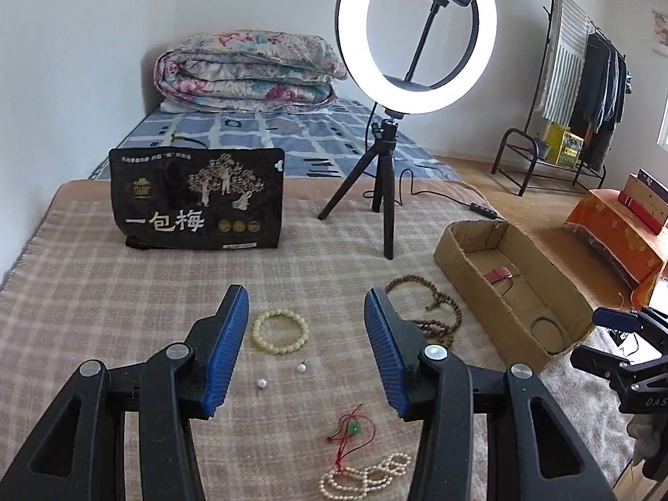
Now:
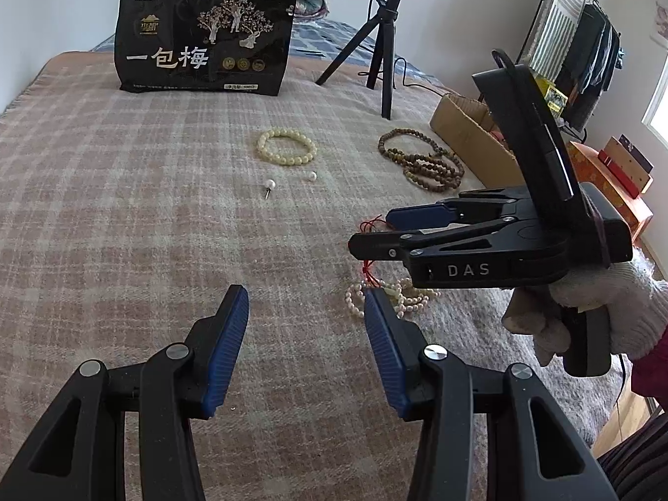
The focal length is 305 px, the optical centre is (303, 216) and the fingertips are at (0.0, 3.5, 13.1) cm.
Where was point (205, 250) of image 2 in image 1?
[209, 448]
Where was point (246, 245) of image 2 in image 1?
[241, 443]
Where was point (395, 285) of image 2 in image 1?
[363, 471]
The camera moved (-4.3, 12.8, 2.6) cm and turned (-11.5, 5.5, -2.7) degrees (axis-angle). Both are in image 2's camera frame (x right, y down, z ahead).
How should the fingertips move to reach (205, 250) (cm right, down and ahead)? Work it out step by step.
In image 1: (209, 448)
Lens distortion: too large to triangulate
Depth ≈ 19.4 cm
Right of the camera ≈ -6.5 cm
Down from the camera ≈ 2.2 cm
Offset = (right, down, depth) - fingertips = (-6.5, 2.2, 19.4) - (0.0, 3.5, 13.1) = (-6.5, -1.3, 6.3) cm
Is that point where the fingertips would close? no
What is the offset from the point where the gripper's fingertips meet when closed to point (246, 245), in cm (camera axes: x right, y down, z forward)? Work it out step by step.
In image 1: (241, 443)
Lens distortion: too large to triangulate
Depth ≈ 20.6 cm
Right of the camera = (x - centre x) * depth / focal length = (246 - 303) * 20.6 / 305 = -3.8 cm
Down from the camera = (y - centre y) * depth / focal length = (245 - 216) * 20.6 / 305 = 2.0 cm
Offset = (right, down, depth) - fingertips = (-3.8, 2.0, 20.6) - (0.0, 3.5, 13.1) = (-3.8, -1.5, 7.5) cm
Is that point where the fingertips would close? no
